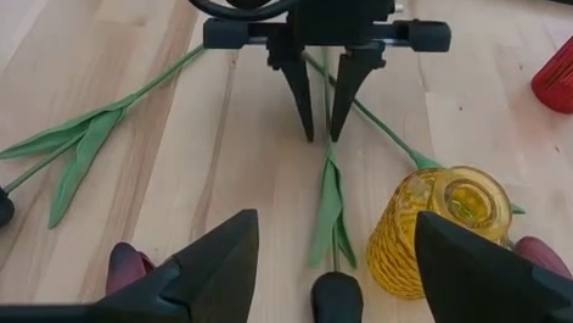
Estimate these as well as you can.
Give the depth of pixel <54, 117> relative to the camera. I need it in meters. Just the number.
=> 0.311
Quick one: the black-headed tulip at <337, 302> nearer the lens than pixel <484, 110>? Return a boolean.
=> true
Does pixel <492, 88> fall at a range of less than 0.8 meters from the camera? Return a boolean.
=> true
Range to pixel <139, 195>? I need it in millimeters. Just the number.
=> 288
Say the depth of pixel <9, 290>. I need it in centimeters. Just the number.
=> 24.4
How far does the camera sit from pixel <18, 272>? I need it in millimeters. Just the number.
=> 250
